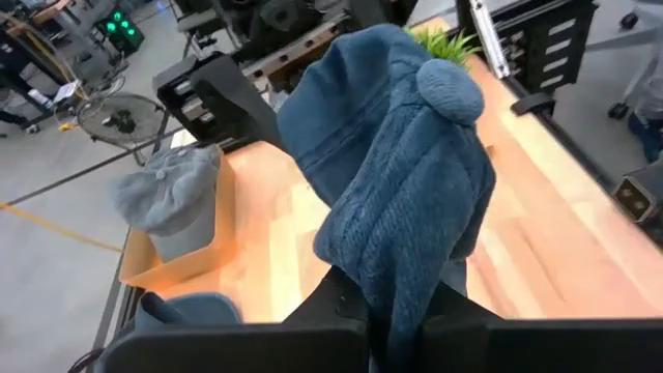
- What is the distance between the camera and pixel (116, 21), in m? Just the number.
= 4.424
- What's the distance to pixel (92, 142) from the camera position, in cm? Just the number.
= 325.2
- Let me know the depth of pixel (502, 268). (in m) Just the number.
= 0.407
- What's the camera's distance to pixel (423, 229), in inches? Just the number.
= 2.9
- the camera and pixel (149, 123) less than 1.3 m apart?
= no
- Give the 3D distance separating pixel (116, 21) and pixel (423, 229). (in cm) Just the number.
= 570.7
